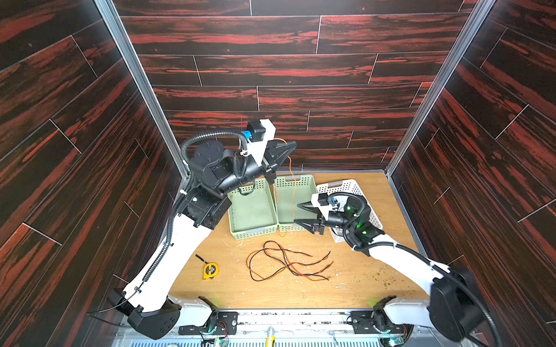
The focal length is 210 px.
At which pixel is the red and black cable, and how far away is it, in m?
(302, 275), 0.857 m
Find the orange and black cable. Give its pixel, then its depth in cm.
(261, 264), 89.4 cm
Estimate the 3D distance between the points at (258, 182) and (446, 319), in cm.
85.3
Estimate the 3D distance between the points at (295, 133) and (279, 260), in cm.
58.9
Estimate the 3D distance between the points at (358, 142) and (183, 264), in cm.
98.9
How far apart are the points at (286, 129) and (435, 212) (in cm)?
73.9
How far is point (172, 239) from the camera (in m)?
0.407
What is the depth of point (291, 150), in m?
0.496
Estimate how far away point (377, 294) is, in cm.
82.1
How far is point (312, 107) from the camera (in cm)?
92.7
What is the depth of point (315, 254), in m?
0.917
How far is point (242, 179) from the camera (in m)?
0.460
